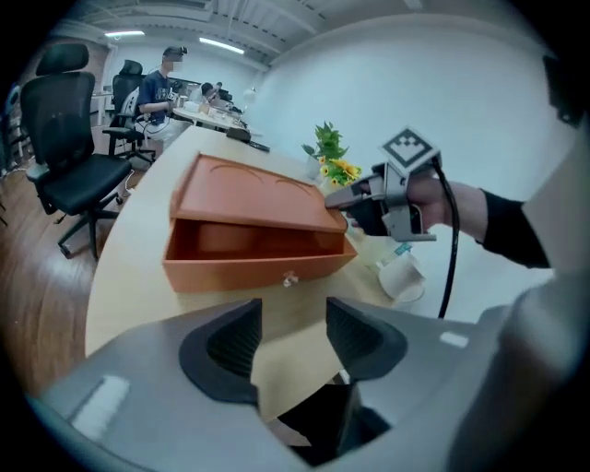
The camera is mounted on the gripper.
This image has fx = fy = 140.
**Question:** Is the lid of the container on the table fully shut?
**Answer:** No, the lid is partly open.

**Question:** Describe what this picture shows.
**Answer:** A wide-angle view from a gripper shows an orange-brown box on a pale table, with a second hand-held gripper at its lid, flowers nearby, and office chairs and people in the background.

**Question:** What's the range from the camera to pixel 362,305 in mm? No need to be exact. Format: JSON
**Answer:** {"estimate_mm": 74}

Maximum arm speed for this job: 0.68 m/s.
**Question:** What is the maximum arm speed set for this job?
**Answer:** 0.68 m/s

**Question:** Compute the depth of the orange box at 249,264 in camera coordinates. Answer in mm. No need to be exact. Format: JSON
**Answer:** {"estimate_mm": 116}

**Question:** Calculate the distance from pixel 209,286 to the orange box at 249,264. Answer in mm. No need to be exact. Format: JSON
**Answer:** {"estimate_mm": 56}

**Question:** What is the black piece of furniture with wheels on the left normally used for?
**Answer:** Sitting on

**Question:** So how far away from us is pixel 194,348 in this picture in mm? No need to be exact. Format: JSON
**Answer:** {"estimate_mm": 34}

